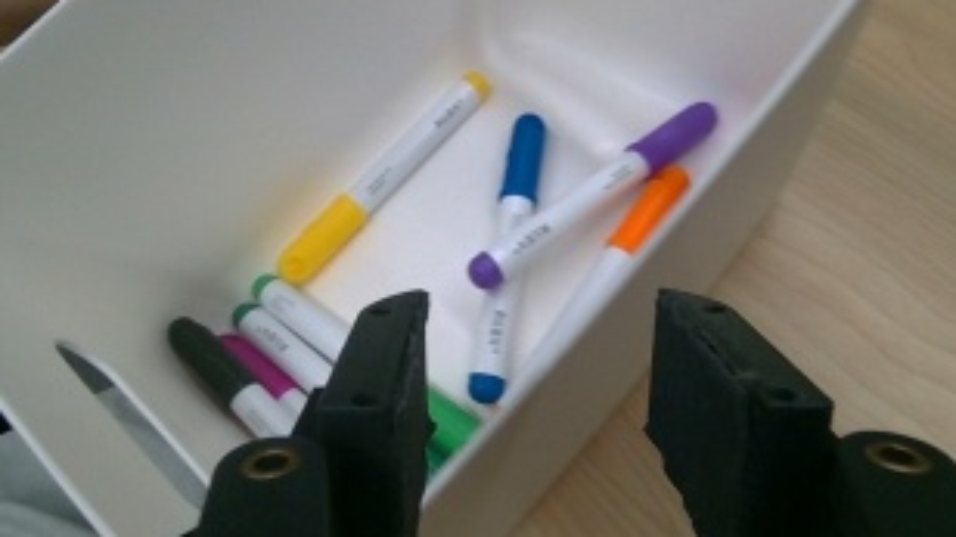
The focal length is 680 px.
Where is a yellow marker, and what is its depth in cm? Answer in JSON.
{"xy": [349, 209], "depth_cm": 30.9}
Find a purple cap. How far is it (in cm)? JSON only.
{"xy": [687, 128], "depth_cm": 29.5}
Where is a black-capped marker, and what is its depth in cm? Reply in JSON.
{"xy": [203, 352], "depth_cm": 27.3}
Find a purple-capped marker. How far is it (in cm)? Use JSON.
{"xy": [650, 153], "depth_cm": 29.1}
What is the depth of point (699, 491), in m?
0.084
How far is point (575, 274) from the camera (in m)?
0.291
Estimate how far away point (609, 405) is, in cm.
24.4
